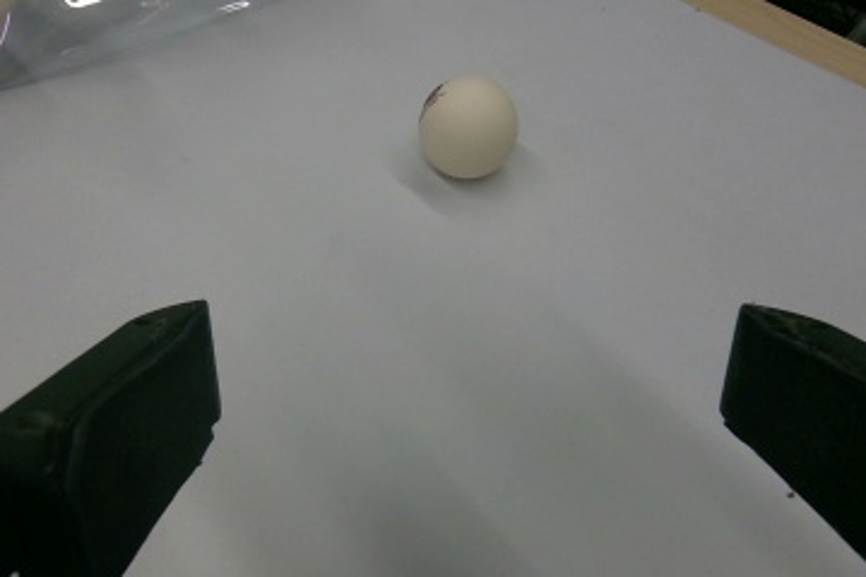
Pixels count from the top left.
With the camera at the origin and axes x right, y down, z forward, what are the coordinates of the white ball in mm?
(17, -64, 191)
